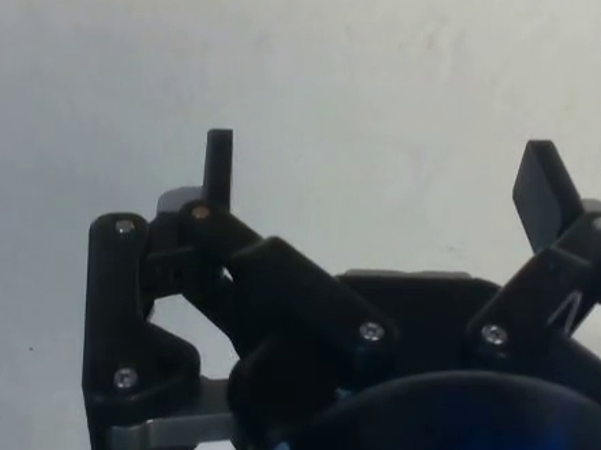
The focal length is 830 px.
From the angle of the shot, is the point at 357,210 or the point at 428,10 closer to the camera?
the point at 428,10

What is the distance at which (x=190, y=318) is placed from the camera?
0.606 m

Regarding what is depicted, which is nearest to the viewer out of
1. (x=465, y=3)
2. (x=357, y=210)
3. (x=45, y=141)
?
(x=465, y=3)

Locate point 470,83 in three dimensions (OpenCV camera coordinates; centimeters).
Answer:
(10.2, -8.4, 50.7)

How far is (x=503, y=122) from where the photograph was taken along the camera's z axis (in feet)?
1.716

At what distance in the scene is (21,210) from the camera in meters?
0.546

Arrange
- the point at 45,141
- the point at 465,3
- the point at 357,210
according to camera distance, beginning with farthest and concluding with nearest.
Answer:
the point at 357,210 → the point at 45,141 → the point at 465,3

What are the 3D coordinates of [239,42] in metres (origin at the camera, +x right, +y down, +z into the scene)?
(-0.036, -0.105, 0.484)

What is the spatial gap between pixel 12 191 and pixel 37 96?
0.074 metres

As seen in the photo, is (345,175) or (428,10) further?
(345,175)

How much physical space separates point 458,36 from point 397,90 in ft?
0.153

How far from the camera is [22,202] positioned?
1.780ft

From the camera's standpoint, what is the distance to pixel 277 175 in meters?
0.539

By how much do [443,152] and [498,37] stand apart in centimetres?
7.9

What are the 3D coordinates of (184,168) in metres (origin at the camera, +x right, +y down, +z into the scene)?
(-0.075, -0.036, 0.533)

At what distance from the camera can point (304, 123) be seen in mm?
517

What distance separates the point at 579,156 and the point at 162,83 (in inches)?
10.49

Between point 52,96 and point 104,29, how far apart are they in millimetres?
55

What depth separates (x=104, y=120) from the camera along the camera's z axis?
20.07 inches

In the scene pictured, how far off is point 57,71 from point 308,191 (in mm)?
173

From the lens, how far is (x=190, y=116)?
1.675 ft

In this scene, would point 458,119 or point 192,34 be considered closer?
point 192,34

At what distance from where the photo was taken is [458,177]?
1.791 ft
